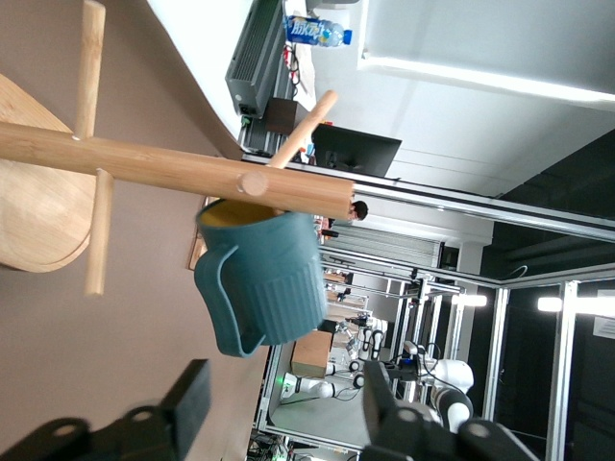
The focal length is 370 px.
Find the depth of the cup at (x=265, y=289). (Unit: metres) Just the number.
0.217

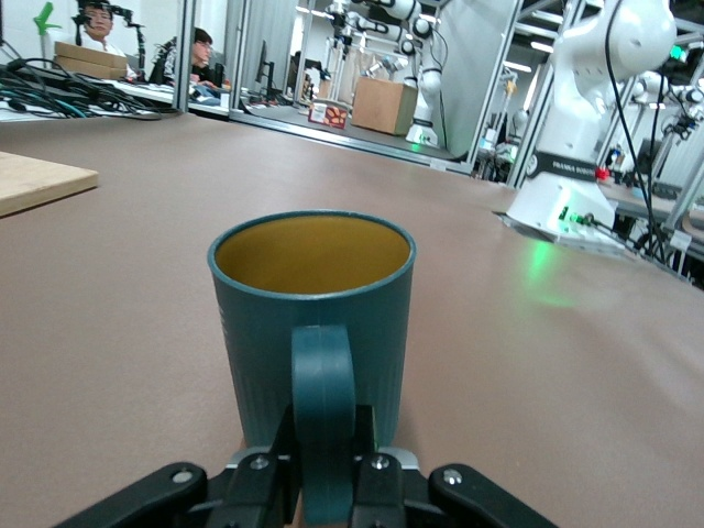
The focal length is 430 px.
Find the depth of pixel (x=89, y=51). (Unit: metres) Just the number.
2.086

